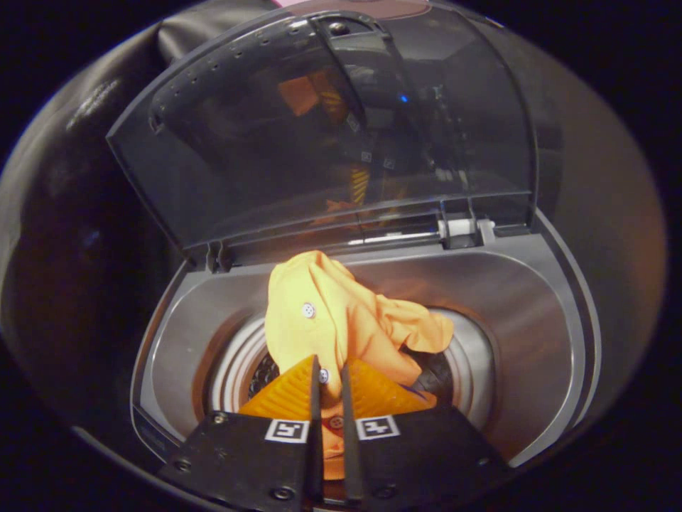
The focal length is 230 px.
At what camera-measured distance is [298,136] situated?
0.477 feet

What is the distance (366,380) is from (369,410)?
1.00 inches

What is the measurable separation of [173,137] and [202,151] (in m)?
0.038

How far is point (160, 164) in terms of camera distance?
0.162m

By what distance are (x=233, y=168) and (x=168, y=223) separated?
5.32 inches

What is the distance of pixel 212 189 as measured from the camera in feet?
0.620

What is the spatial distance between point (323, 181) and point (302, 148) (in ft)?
0.117

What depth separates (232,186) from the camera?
0.609 ft

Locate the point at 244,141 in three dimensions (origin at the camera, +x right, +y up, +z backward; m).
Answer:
(-0.073, 0.103, -0.149)

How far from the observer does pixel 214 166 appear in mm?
169

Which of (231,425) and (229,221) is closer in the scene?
(231,425)

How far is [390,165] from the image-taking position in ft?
0.515

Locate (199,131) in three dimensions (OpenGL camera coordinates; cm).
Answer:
(-11.4, 11.9, -13.9)

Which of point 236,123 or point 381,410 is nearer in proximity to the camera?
point 381,410

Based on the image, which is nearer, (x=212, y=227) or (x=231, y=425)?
(x=231, y=425)

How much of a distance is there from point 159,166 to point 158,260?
181 mm

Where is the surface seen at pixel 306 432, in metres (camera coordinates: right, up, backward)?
(-0.011, -0.066, -0.054)

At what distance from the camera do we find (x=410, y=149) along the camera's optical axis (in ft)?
0.471

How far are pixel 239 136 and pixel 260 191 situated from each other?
60mm

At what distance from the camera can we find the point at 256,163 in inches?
6.52

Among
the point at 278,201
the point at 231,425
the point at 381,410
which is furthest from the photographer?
the point at 278,201

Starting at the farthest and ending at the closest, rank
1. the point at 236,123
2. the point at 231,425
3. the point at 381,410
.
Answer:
the point at 236,123
the point at 381,410
the point at 231,425

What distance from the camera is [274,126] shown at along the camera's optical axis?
0.139 meters
